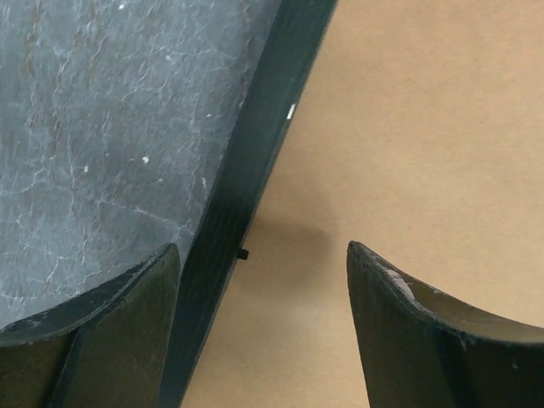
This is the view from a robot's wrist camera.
Can you tell how far pixel (193, 163) is from the camera? (Unit: mm) Digits only. Answer: 170
Where along the depth axis is the bare bench seen at (20, 123), counting from the camera? (Unit: mm) Digits only. Answer: 157
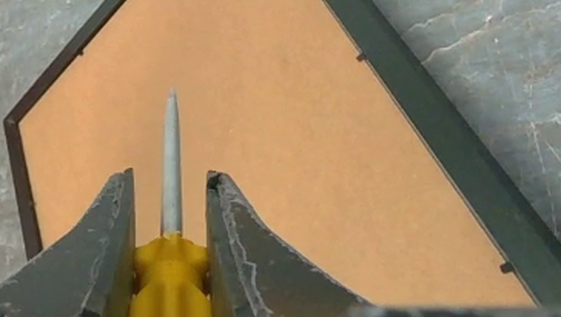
Can you tell how far pixel (535, 6) is from the camera? (Unit: mm) Digits only. Answer: 360
Where along the depth axis is pixel (202, 217), counting from the camera? (Unit: mm) Digits only. Answer: 436
